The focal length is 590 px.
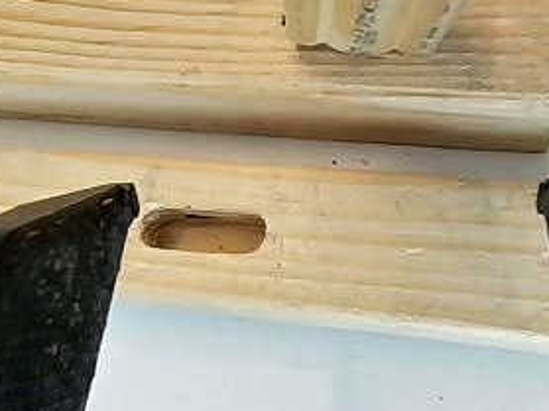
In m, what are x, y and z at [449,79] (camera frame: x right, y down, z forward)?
(0.039, -0.028, 0.128)

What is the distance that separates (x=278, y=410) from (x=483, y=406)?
47 millimetres

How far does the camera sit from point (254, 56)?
0.141m

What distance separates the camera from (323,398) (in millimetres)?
142

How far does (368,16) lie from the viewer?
0.115 metres

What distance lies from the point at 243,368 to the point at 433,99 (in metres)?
0.079

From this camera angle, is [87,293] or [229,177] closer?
[87,293]

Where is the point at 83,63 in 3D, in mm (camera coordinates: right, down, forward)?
(-48, -36, 151)

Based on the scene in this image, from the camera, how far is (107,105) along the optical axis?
158mm

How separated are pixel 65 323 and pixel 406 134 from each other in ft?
0.304

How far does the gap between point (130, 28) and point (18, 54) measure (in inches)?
1.17

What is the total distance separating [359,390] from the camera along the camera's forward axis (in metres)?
0.141

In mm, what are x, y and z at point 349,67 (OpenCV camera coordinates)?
(17, -32, 134)

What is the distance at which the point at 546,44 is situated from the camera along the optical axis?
0.126 m

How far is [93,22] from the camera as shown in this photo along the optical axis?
0.507ft

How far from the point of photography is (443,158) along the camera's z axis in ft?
0.500

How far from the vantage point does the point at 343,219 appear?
13.4 cm

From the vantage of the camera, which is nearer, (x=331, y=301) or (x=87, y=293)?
(x=87, y=293)

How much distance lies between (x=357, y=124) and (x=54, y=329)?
0.289 feet

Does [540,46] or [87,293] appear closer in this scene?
[87,293]

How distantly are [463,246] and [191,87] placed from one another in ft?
0.240
